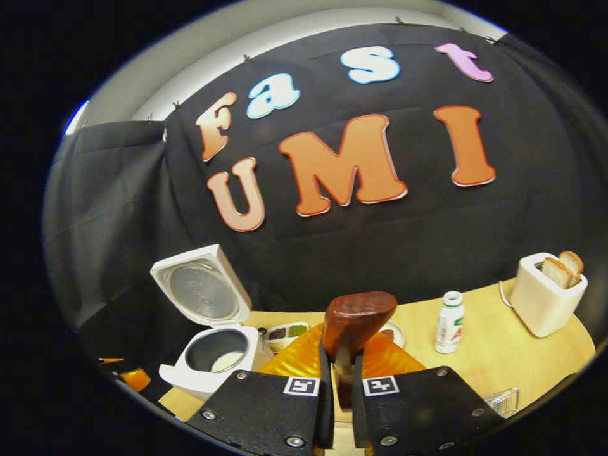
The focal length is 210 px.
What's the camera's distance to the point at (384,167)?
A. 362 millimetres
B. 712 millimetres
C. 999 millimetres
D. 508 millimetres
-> D.
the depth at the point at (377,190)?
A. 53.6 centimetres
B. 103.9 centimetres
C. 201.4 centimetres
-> A.
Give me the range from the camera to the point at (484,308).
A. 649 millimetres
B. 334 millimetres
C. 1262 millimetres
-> B.
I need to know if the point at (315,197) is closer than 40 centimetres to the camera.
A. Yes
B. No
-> B.
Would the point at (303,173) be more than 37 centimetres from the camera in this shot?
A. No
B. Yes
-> B.
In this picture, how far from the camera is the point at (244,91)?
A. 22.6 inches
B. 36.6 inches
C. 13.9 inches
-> A.
